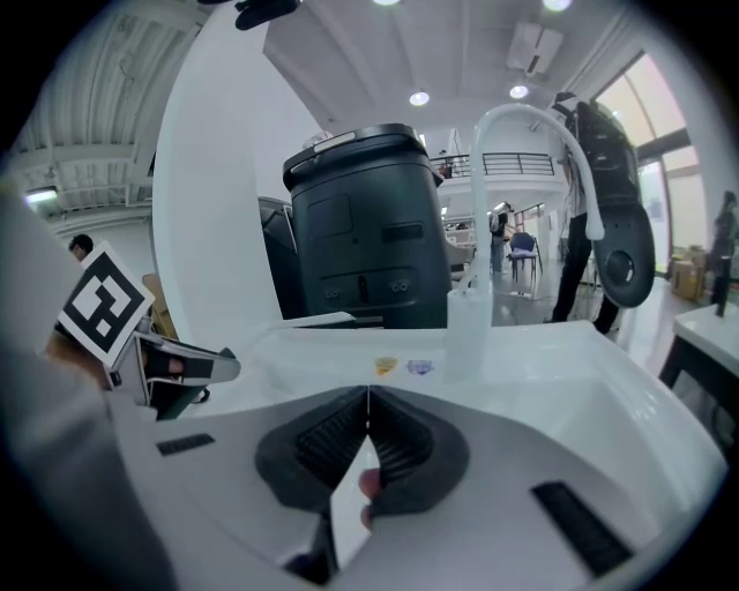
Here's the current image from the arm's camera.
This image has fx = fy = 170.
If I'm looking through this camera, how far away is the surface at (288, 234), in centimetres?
83.2 cm
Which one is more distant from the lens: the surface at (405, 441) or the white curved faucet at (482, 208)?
the white curved faucet at (482, 208)
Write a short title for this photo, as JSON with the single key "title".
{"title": "Gripper at a White Sink in a Bright, Open Room"}
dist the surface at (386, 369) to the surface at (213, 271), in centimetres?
39.8 cm
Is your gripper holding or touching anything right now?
A thin, flat white piece with reddish spots appears to be between the fingers.
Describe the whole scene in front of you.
A white sink with a tall, curved white faucet is in front of me, with a large dark bin standing behind it. The room is bright and has a high ceiling with round lights, a railed upper level and large windows on the right. A few people are in the background, and a black-and-white square marker is on the left.
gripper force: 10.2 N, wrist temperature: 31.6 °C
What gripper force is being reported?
10.2 N
